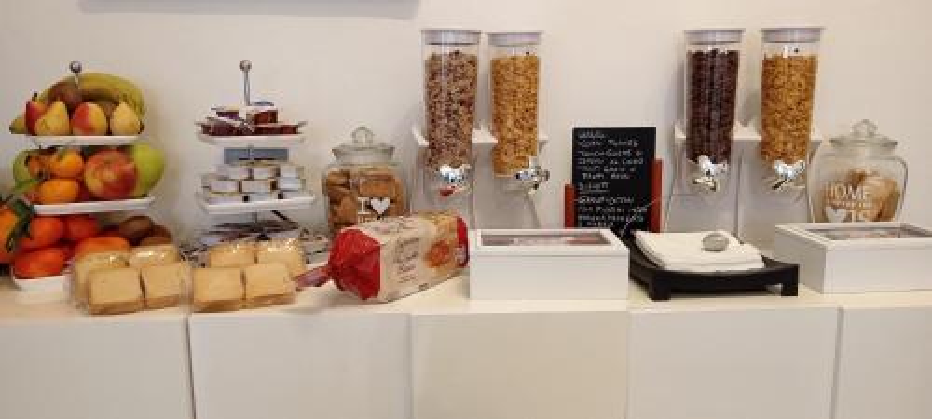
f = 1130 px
the white box container at column 547, row 265 longest dimension: 0.9 ft.
width (the cereal dispenser at column 450, row 108): 0.3 ft.
real distance the fruit bowl at column 94, row 207 to the banana bunch at column 107, row 90: 0.8 ft.
the orange fruit at column 101, row 244 max extent: 0.3 ft.
